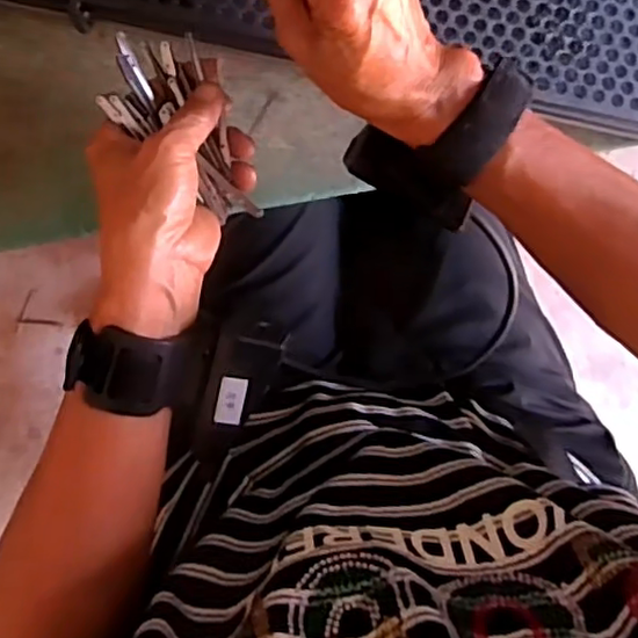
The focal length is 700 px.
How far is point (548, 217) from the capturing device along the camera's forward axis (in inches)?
13.03

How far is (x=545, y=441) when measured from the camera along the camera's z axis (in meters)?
0.450

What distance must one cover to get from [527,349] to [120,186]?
33.1cm

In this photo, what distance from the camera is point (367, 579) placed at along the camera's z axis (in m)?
0.296

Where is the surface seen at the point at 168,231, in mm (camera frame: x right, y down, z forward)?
(-69, -41, 312)

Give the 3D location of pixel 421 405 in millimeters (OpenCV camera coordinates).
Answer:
(60, 46, 467)

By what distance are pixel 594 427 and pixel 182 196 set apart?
0.358 meters

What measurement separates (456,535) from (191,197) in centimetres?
18.2

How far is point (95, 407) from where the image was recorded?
0.321m

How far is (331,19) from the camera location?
26.8cm

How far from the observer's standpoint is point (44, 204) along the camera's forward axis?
1.358 feet

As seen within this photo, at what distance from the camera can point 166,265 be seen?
0.316 meters

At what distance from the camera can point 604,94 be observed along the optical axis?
411 mm

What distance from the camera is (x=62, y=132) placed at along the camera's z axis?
0.408 m

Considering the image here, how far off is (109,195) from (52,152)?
0.123m

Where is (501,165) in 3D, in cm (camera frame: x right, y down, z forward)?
(8.2, -7.3, 32.2)

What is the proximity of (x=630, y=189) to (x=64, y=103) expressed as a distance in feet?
1.046

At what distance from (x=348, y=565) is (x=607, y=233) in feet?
0.585
